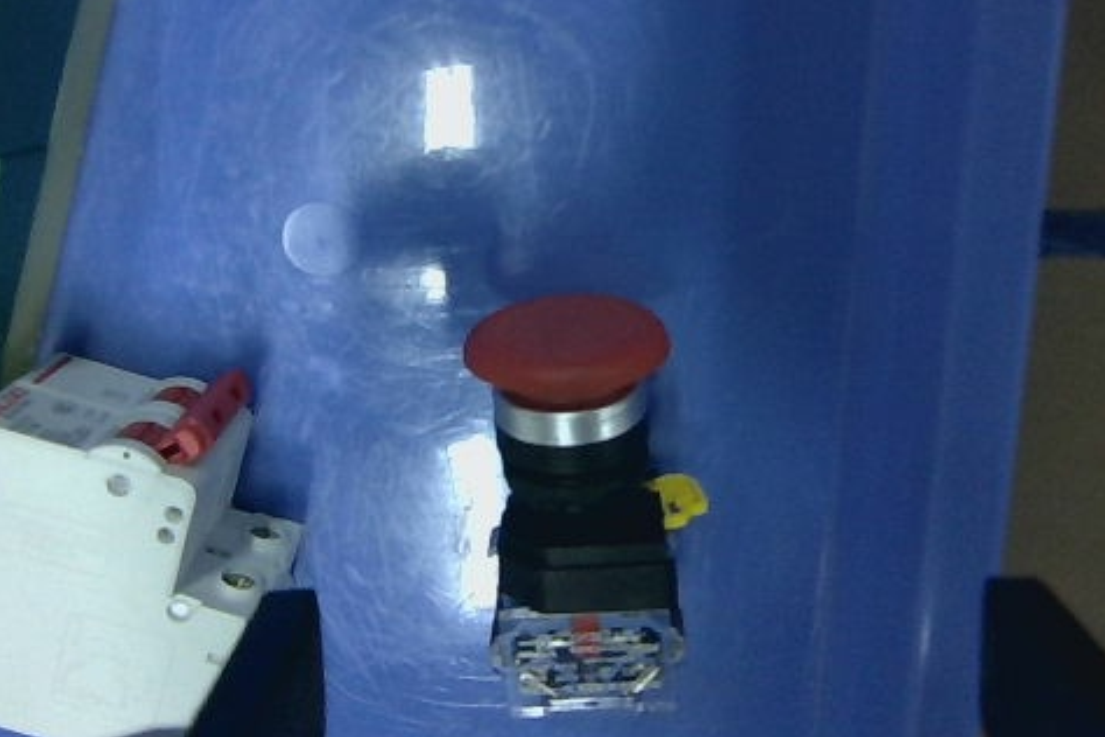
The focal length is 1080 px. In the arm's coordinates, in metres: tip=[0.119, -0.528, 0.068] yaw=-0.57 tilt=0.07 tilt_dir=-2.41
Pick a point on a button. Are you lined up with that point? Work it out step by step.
Button: at (572, 497)
Where the gripper would land: (630, 485)
Gap right in the picture ≈ -0.010 m
Gap up in the picture ≈ -0.001 m
Picture right, in the arm's axes = (cos(yaw), sin(yaw)) = (cos(-0.57), sin(-0.57)) = (0.842, -0.540)
Picture up, in the arm's axes = (-sin(yaw), cos(yaw)) = (0.540, 0.842)
Move = gap right × picture right + gap up × picture up = -0.010 × (0.842, -0.540) + (-0.001) × (0.540, 0.842) = (-0.009, 0.005) m
New position = tip + move = (0.119, -0.528) + (-0.009, 0.005) = (0.110, -0.523) m
Distance to move = √((-0.009)² + 0.005²) = 0.010 m
Lined up (within 0.02 m)? 0.010 < 0.02, so yes
